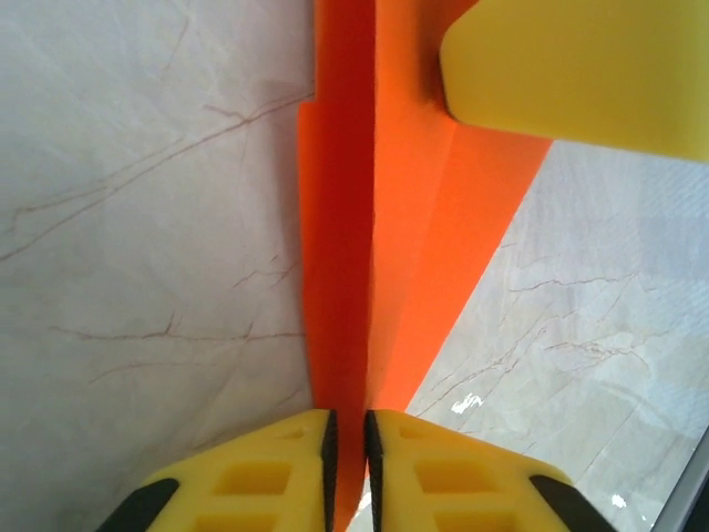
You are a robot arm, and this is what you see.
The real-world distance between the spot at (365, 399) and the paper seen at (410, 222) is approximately 4.1 cm.
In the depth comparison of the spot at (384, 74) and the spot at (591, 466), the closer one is the spot at (384, 74).
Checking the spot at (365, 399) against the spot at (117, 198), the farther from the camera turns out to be the spot at (365, 399).
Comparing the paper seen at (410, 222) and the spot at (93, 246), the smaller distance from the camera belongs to the spot at (93, 246).
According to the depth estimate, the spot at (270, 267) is 8.4 cm from the camera.
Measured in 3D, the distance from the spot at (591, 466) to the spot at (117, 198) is 21.0 cm.
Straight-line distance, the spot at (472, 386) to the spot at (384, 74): 9.0 cm.
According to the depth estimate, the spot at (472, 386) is 12.8 cm from the camera.
